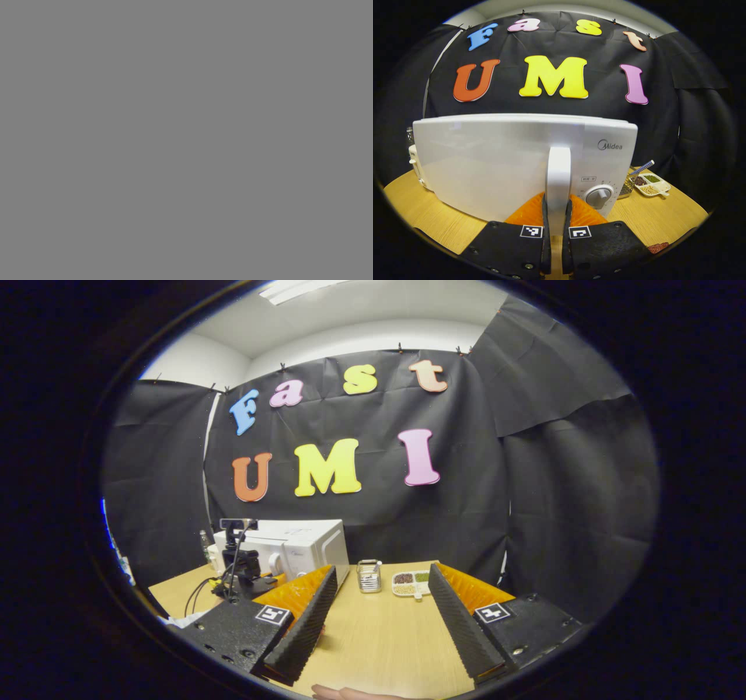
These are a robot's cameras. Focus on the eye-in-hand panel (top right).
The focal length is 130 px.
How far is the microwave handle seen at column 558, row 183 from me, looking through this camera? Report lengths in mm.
102 millimeters, roughly.
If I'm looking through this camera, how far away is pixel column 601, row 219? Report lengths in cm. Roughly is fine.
8 centimeters, roughly.
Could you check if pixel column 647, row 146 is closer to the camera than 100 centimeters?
Yes
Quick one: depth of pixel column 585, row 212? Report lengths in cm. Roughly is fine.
Roughly 10 centimeters.
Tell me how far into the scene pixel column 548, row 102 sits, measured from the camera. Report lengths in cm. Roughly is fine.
Looks like 55 centimeters.
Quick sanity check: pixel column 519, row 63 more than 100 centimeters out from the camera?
No
